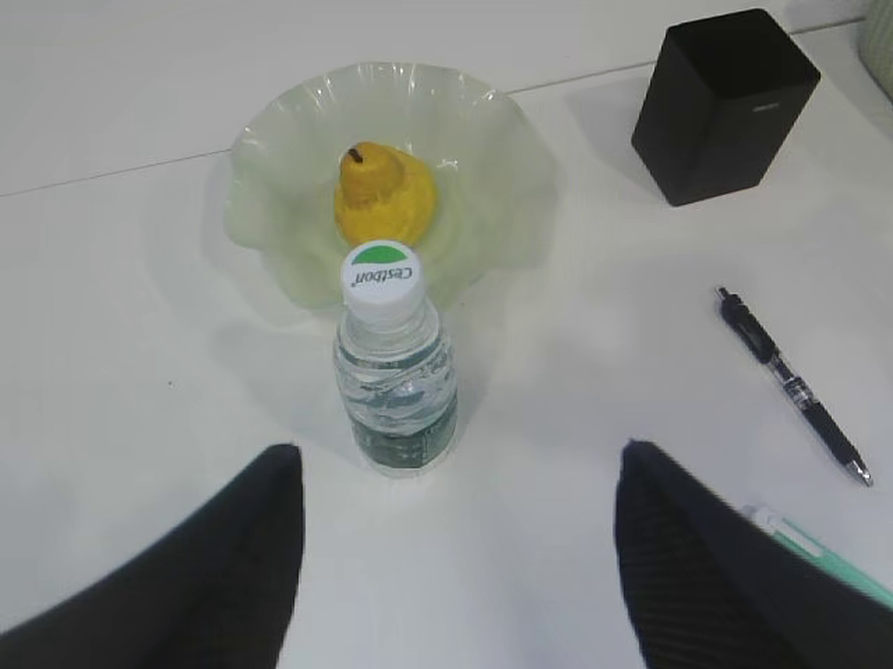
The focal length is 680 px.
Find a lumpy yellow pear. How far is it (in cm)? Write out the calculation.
Position in the image: (385, 194)
Edges: (335, 193), (436, 193)
Size in pixels = 436 − 335 = 101 px
Real size ≈ 6.6 cm
Depth = focal length × real size ÷ size in pixels = 680 × 6.6 ÷ 101 = 44.4 cm
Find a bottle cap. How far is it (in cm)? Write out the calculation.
Position in the image: (383, 282)
Edges: (342, 288), (422, 276)
Size in pixels = √((422 − 342)² + (288 − 276)²) = 81 px
Real size ≈ 3.1 cm
Depth = focal length × real size ÷ size in pixels = 680 × 3.1 ÷ 81 = 26.0 cm
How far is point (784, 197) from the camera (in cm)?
51.1
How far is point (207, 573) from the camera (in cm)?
7.8
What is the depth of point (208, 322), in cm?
45.6
